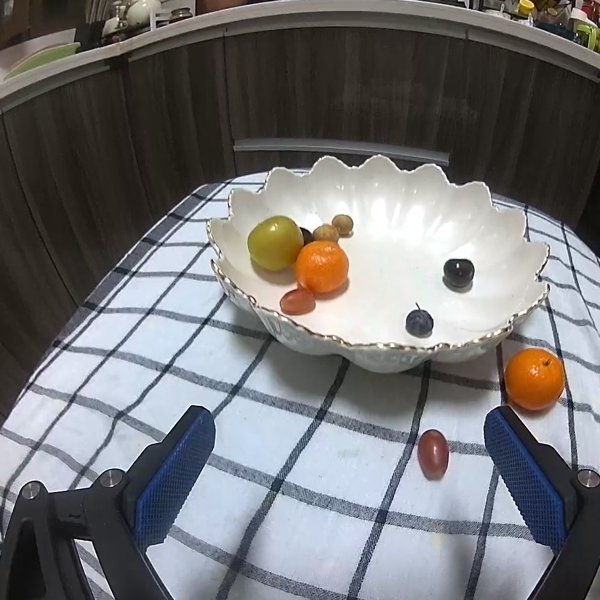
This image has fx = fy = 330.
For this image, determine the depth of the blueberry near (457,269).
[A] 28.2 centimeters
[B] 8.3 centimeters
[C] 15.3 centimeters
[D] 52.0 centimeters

A

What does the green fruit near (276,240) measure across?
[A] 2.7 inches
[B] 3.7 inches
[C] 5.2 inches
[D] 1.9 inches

D

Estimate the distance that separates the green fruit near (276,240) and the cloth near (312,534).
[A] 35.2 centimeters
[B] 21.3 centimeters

B

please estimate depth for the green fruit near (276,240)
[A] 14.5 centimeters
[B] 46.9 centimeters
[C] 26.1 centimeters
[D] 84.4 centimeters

C

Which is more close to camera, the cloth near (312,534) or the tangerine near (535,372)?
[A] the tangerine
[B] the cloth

B

